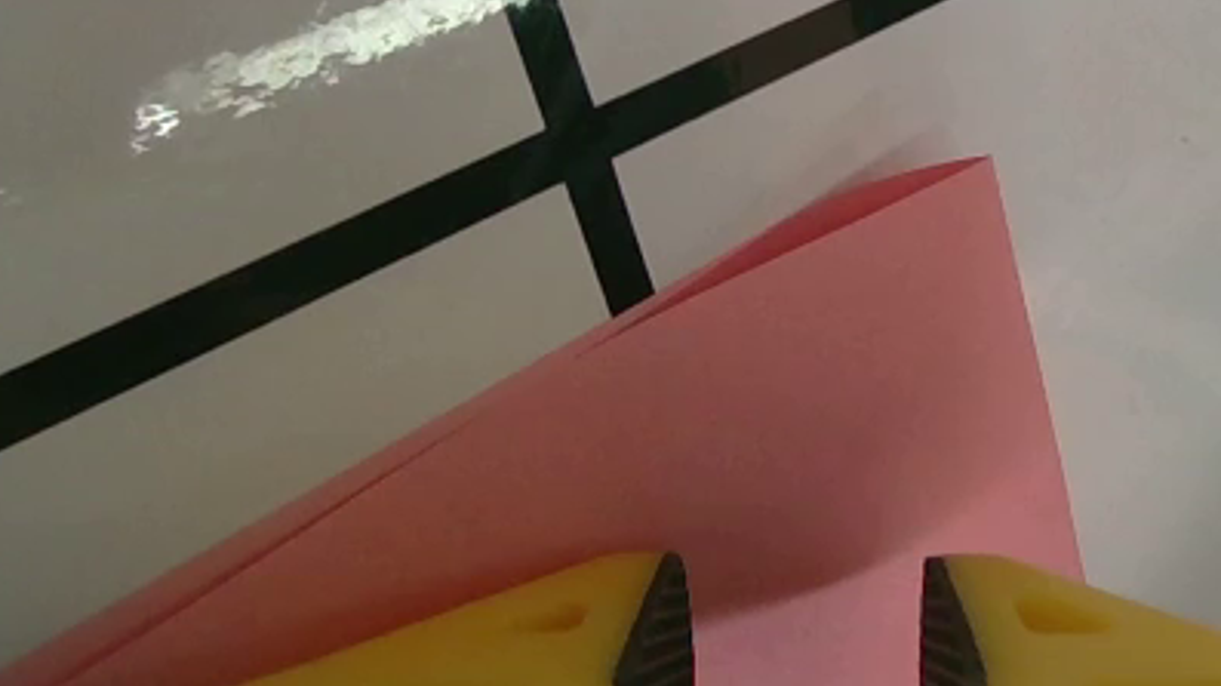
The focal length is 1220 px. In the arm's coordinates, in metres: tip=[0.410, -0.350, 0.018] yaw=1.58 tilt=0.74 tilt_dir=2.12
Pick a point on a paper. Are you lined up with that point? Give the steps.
Paper: pixel (838, 389)
Spot straight below the gripper: (752, 577)
Error right in the image ≈ 0.008 m
Error up in the image ≈ 0.014 m
Image right, in the arm's axes = (cos(yaw), sin(yaw)) = (cos(1.58), sin(1.58)) = (-0.009, 1.000)
Image up, in the arm's axes = (-sin(yaw), cos(yaw)) = (-1.000, -0.009)
Move = error right · image right + error up · image up = 0.008 · (-0.009, 1.000) + 0.014 · (-1.000, -0.009) = (-0.014, 0.008) m
Goal = tip + move = (0.410, -0.350) + (-0.014, 0.008) = (0.396, -0.342) m
Length of the move = √((-0.014)² + 0.008²) = 0.016 m
Lined up (within 0.02 m)? 0.016 < 0.02, so yes
